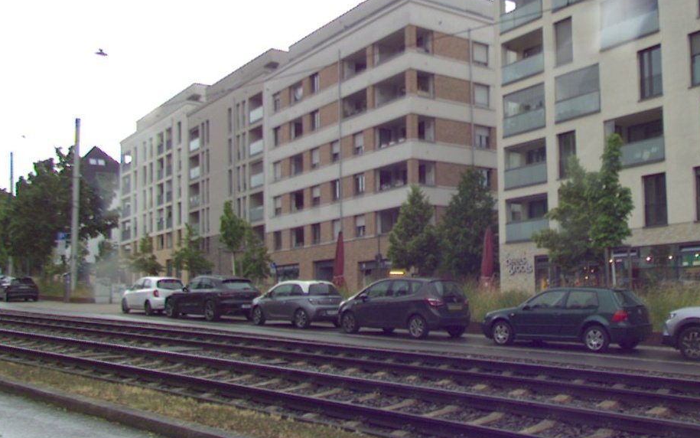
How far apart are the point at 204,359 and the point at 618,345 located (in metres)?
8.55

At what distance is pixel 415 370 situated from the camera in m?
13.1

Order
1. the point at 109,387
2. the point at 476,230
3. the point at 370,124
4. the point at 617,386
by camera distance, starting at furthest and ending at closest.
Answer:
the point at 370,124
the point at 476,230
the point at 617,386
the point at 109,387

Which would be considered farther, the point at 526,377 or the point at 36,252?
the point at 36,252

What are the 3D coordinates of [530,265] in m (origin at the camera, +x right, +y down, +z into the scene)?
(9.59, 2.37, 39.58)

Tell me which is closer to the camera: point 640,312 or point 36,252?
point 640,312

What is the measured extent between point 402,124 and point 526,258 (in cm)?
1560

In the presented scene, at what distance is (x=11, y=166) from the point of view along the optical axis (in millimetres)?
71407

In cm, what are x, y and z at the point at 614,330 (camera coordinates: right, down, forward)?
(570, 233, 1589)

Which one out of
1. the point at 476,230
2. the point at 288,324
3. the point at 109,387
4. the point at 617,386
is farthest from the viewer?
the point at 476,230

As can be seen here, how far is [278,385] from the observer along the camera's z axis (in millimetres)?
10869

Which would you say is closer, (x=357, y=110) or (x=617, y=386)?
(x=617, y=386)

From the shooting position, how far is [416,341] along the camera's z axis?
64.5 feet

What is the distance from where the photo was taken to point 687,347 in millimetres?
14682

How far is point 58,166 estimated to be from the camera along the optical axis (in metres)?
49.9

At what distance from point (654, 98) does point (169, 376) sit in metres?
27.6

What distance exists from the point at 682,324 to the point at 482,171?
38.0 meters

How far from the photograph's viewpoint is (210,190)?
255ft

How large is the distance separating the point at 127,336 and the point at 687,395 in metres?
15.1

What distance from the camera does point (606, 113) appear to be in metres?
35.9

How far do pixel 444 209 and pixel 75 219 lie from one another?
22913 mm

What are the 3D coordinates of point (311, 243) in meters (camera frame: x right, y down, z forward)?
(-2.88, 1.88, 60.03)

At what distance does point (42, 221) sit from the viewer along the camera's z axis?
169 ft
